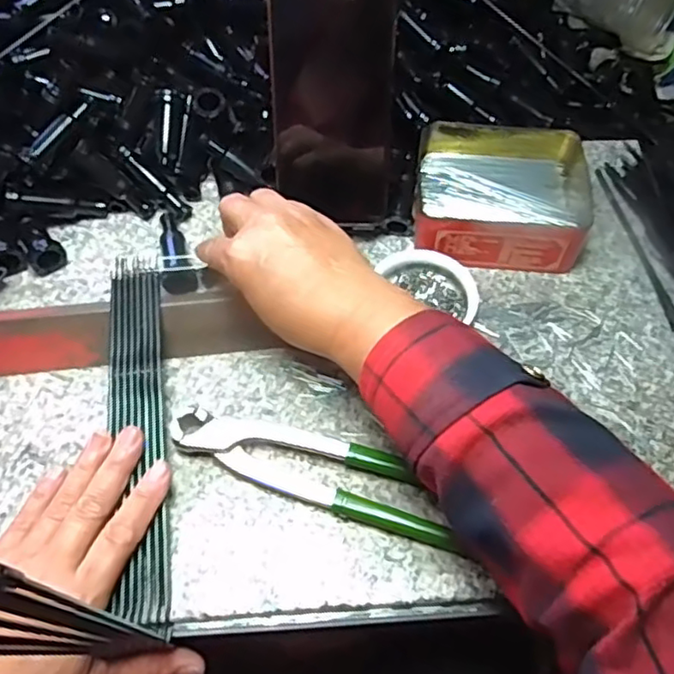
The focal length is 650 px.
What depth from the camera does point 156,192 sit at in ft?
1.62

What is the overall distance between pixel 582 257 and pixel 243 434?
0.908ft

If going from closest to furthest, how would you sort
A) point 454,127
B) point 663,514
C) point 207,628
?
point 663,514, point 207,628, point 454,127

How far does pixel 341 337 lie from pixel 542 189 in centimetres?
25.1

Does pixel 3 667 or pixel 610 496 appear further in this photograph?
pixel 3 667

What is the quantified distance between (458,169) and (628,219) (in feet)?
0.46

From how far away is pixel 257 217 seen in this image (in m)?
0.37

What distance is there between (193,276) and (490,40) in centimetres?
32.4

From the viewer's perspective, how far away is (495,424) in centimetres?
28.9

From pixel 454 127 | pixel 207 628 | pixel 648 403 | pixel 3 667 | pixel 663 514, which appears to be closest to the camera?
pixel 663 514

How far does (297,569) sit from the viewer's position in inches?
14.15

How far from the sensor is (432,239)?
17.66 inches

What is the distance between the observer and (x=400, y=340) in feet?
1.05

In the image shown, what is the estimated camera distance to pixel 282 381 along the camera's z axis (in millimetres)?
421

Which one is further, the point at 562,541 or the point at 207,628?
the point at 207,628

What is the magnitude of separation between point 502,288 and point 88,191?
31.3cm

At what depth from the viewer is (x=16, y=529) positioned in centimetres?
35.8

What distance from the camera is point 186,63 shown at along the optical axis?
48.7 centimetres

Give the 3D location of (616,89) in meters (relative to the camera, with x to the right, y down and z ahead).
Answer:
(0.263, -0.233, 0.592)

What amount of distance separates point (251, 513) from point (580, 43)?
19.32 inches

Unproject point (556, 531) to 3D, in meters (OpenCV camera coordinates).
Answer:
(0.089, 0.078, 0.262)

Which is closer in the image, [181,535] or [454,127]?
[181,535]

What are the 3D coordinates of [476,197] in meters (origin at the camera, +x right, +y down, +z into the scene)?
(0.107, -0.107, 0.489)
